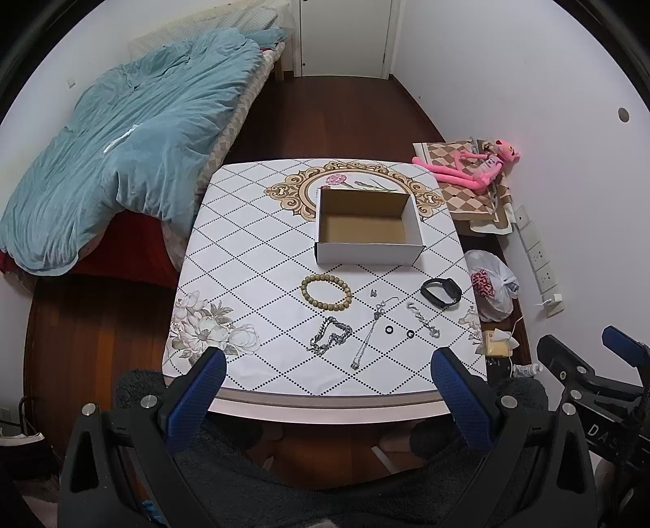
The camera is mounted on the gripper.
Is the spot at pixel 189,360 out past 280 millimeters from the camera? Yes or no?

yes

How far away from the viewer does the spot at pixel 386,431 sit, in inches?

Close to 26.4 inches.

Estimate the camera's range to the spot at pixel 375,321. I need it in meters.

The spot at pixel 375,321 sits about 0.403 meters away.

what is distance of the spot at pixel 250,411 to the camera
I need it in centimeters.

Approximately 33.2 centimeters.

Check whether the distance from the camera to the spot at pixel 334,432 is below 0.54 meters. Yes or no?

no

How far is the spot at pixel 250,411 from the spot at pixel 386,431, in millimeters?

About 542 millimeters, straight-line.

